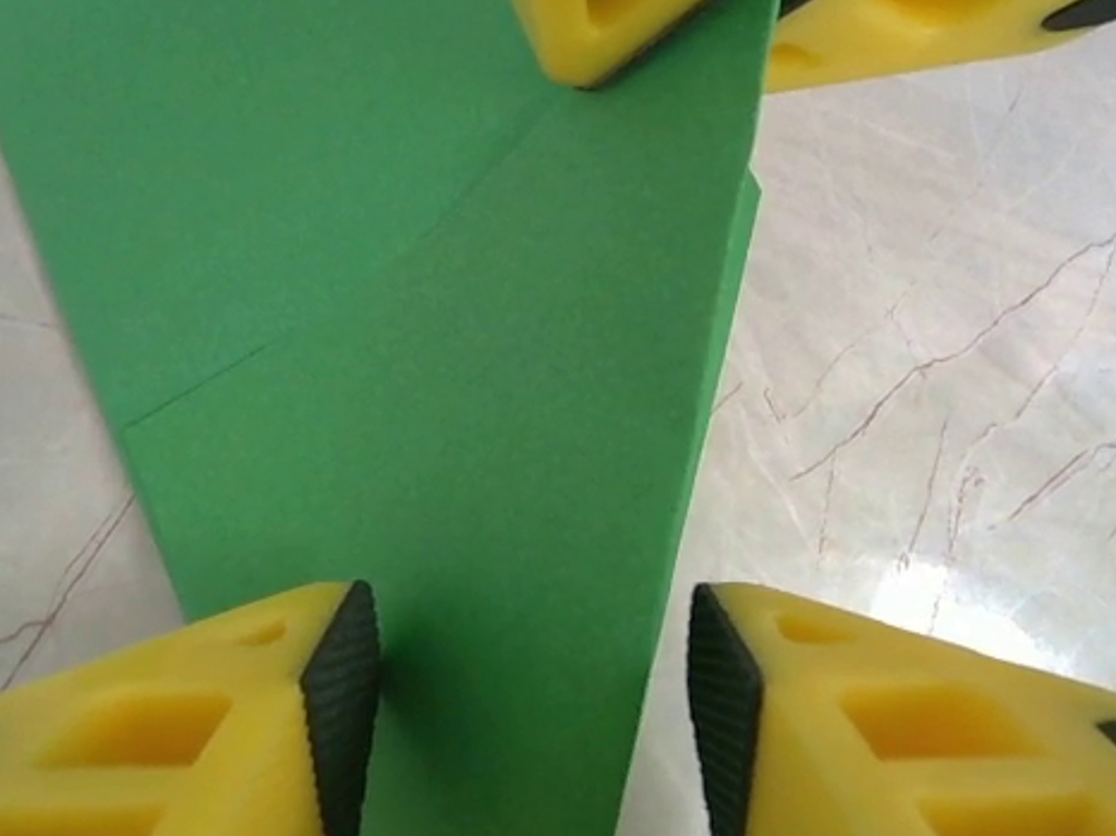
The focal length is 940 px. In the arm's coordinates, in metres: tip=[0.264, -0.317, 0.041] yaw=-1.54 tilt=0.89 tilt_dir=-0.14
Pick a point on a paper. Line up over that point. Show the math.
Paper: at (372, 252)
Where the gripper would land: (530, 634)
Error right in the picture ≈ -0.018 m
Error up in the picture ≈ 0.041 m
Picture right, in the arm's axes = (cos(yaw), sin(yaw)) = (cos(-1.54), sin(-1.54)) = (0.031, -1.000)
Picture up, in the arm's axes = (-sin(yaw), cos(yaw)) = (1.000, 0.031)
Move = error right * picture right + error up * picture up = -0.018 * (0.031, -1.000) + 0.041 * (1.000, 0.031) = (0.040, 0.019) m
Goal = tip + move = (0.264, -0.317) + (0.040, 0.019) = (0.304, -0.298) m
Length of the move = sqrt(0.040^2 + 0.019^2) = 0.044 m
Lined up before the move (within 0.02 m)? 0.044 >= 0.02, so no
